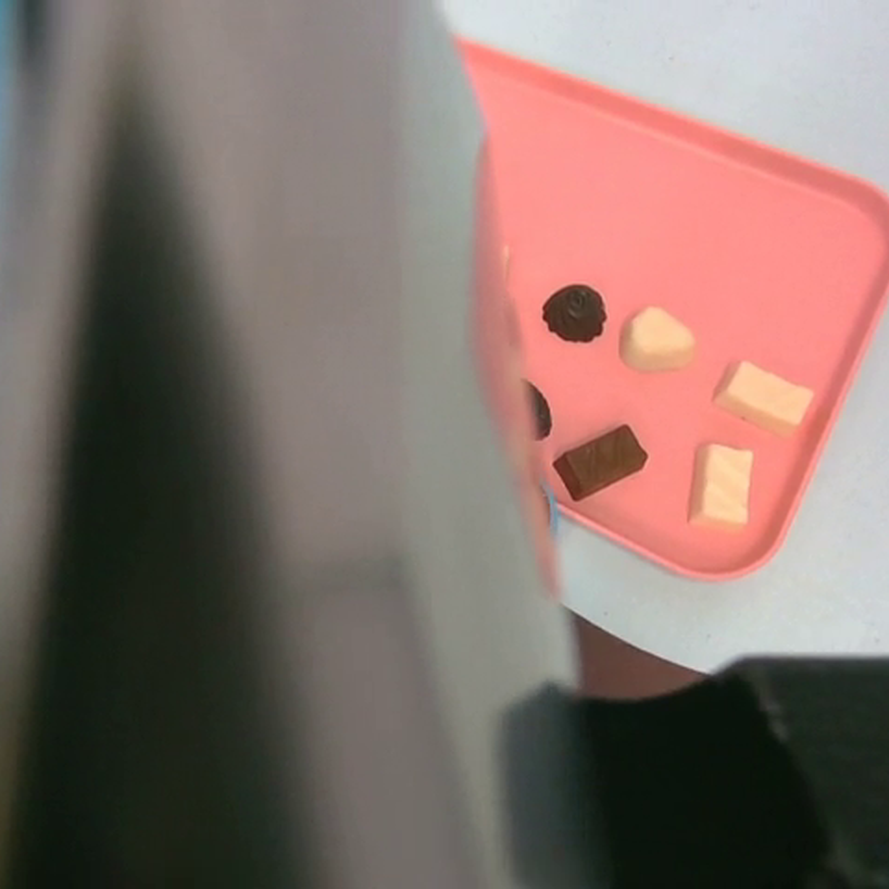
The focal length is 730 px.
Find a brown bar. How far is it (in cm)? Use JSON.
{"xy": [601, 462], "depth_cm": 31.9}
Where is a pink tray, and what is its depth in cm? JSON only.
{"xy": [788, 241], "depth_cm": 35.4}
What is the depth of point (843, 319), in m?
0.339
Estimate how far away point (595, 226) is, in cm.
37.0
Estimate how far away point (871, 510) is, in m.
0.313
